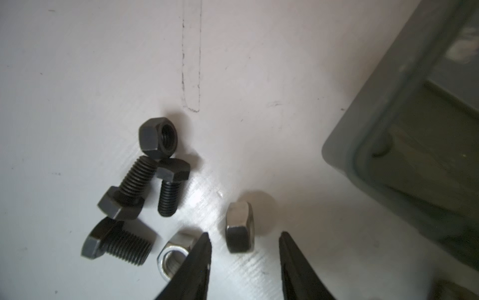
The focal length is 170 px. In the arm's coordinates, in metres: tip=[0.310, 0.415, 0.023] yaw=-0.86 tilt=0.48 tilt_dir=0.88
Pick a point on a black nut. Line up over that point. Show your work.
Black nut: pixel (158, 137)
Going straight down, the gripper lands at: (242, 244)
Error right in the picture ≈ -0.047 m
Error up in the picture ≈ 0.056 m
Picture right, in the arm's axes = (cos(yaw), sin(yaw)) = (cos(-0.86), sin(-0.86)) = (0.652, -0.758)
Picture up, in the arm's axes = (-sin(yaw), cos(yaw)) = (0.758, 0.652)
Move = error right × picture right + error up × picture up = -0.047 × (0.652, -0.758) + 0.056 × (0.758, 0.652) = (0.012, 0.072) m
Target = tip + move = (0.310, 0.415) + (0.012, 0.072) = (0.322, 0.487) m
Distance to move = √(0.012² + 0.072²) = 0.073 m
Lined up to begin with (within 0.02 m)? 0.073 ≥ 0.02, so no
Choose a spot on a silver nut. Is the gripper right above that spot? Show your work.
Silver nut: pixel (239, 227)
Going straight down, the gripper lands at: (242, 244)
Error right in the picture ≈ 0.000 m
Error up in the picture ≈ 0.013 m
Picture right, in the arm's axes = (cos(yaw), sin(yaw)) = (cos(-0.86), sin(-0.86)) = (0.652, -0.758)
Picture up, in the arm's axes = (-sin(yaw), cos(yaw)) = (0.758, 0.652)
Move = error right × picture right + error up × picture up = 0.000 × (0.652, -0.758) + 0.013 × (0.758, 0.652) = (0.010, 0.008) m
Target = tip + move = (0.310, 0.415) + (0.010, 0.008) = (0.320, 0.423) m
Distance to move = √(0.010² + 0.008²) = 0.013 m
Lined up (within 0.02 m)? 0.013 < 0.02, so yes
